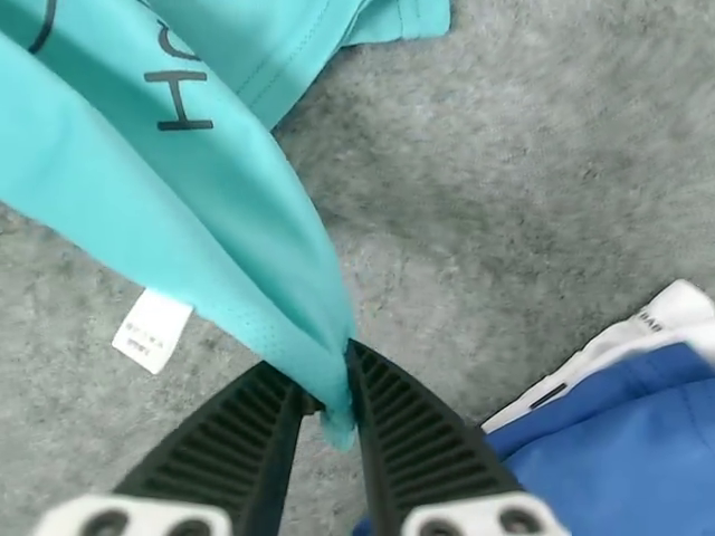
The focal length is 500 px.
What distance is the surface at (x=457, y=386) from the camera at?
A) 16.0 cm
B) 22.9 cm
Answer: B
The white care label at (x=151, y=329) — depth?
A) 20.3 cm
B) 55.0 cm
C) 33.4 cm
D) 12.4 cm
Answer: A
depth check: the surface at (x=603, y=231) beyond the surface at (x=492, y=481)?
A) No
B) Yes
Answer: B
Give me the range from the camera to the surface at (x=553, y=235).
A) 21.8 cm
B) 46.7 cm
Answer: A
